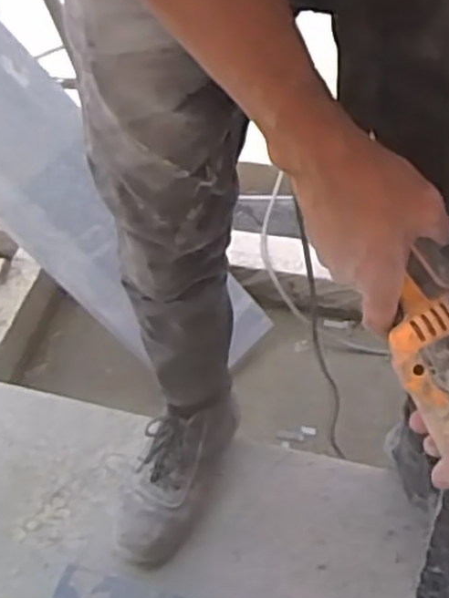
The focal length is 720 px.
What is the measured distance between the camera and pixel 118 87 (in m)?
0.545

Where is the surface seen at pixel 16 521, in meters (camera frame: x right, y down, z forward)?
(-0.309, 0.333, 1.061)

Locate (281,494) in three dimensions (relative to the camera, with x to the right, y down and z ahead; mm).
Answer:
(84, 288, 1045)

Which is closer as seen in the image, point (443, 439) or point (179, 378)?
point (443, 439)

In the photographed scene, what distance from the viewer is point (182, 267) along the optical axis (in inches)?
26.83

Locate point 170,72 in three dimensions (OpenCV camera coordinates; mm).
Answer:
(-40, -167, 541)

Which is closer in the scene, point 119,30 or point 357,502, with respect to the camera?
point 119,30

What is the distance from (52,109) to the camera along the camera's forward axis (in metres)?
1.747

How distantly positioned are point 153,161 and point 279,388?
1.521 metres

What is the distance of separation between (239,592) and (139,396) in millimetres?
1170

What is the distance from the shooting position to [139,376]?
2.132 meters

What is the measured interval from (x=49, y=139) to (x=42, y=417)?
2.759ft

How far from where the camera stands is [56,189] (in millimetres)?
1774

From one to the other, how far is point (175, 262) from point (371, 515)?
1.797 feet

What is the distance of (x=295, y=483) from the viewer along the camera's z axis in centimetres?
105.0

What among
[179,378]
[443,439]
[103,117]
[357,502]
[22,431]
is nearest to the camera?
[443,439]

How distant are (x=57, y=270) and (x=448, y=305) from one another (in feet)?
4.670

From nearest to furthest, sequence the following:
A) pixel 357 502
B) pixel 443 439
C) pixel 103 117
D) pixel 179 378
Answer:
1. pixel 443 439
2. pixel 103 117
3. pixel 179 378
4. pixel 357 502

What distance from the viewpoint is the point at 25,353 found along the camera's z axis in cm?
209.4

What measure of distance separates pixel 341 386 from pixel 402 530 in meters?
1.065

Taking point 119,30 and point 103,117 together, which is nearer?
point 119,30

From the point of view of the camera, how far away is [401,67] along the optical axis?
19.56 inches

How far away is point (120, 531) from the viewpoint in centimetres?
97.8
